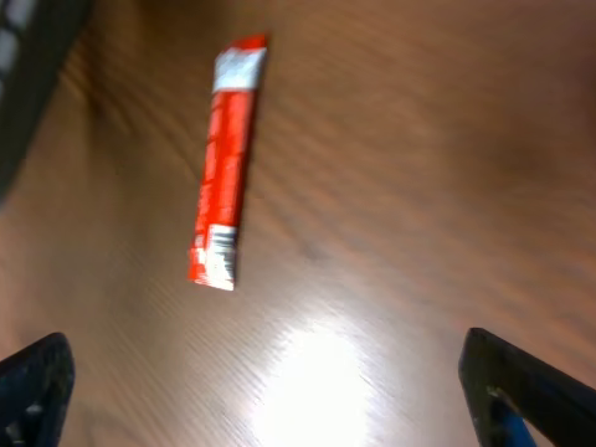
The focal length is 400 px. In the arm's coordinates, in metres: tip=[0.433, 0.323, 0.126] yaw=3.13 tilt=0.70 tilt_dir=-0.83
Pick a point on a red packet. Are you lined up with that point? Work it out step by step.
Red packet: pixel (241, 60)
Going straight down, the gripper lands at: (389, 302)
Offset right in the picture ≈ -0.084 m
Offset up in the picture ≈ 0.143 m
Picture right, in the arm's axes = (cos(yaw), sin(yaw)) = (cos(3.13), sin(3.13)) = (-1.000, 0.012)
Picture up, in the arm's axes = (-sin(yaw), cos(yaw)) = (-0.012, -1.000)
Move = offset right · picture right + offset up · picture up = -0.084 · (-1.000, 0.012) + 0.143 · (-0.012, -1.000) = (0.082, -0.144) m
New position = tip + move = (0.433, 0.323) + (0.082, -0.144) = (0.515, 0.179) m
Distance to move = √(0.082² + (-0.144)²) = 0.166 m
Lined up (within 0.02 m)? 0.166 ≥ 0.02, so no
